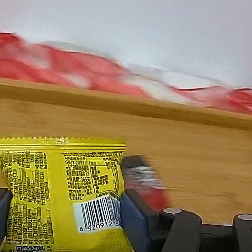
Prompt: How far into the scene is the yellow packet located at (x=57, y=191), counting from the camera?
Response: 6 inches

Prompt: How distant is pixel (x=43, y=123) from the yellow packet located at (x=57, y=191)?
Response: 7 inches

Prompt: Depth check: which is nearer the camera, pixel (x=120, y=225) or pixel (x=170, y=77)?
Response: pixel (x=120, y=225)

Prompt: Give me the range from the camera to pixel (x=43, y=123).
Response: 12 inches

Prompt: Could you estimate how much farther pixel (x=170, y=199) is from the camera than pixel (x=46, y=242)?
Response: 6 inches

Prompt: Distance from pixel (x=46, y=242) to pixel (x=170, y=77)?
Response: 17 inches

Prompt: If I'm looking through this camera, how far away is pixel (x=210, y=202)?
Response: 11 inches

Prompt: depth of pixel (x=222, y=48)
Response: 25 inches

